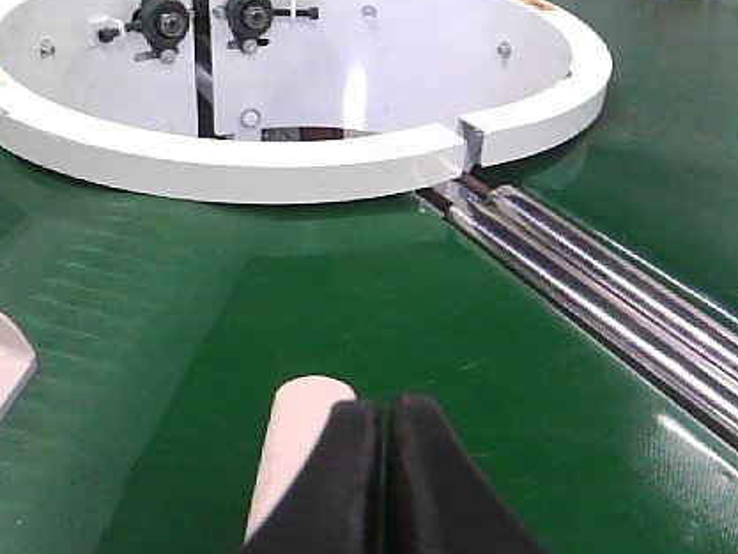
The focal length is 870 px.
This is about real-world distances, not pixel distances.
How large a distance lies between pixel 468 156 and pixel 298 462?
0.389m

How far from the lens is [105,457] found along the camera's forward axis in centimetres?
43.5

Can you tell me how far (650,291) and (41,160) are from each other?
0.449 m

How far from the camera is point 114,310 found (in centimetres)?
53.1

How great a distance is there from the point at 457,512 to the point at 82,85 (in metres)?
0.972

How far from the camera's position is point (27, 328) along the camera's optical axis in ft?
1.681

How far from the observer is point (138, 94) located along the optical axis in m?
1.059

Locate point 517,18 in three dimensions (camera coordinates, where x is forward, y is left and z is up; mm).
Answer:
(1012, -173, 302)

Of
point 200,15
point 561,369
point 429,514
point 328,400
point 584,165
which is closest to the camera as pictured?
point 429,514

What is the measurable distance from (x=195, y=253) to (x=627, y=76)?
576 millimetres

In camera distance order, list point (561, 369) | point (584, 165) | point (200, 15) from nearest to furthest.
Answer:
point (561, 369) → point (584, 165) → point (200, 15)

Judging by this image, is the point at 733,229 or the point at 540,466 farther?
the point at 733,229

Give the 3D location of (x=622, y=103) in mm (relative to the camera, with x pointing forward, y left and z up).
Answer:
(883, -257, 177)

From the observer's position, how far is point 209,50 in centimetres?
111.2

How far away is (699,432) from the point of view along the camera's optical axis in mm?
479

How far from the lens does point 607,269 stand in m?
0.614

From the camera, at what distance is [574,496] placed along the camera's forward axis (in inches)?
17.12

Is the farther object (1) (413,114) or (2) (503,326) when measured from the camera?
(1) (413,114)

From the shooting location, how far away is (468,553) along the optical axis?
3.16 inches

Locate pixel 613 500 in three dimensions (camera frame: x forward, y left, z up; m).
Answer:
(0.435, -0.120, -0.109)

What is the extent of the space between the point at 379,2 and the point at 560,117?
0.463m

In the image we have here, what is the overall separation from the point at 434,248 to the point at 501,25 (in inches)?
20.31

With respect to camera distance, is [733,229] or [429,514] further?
[733,229]
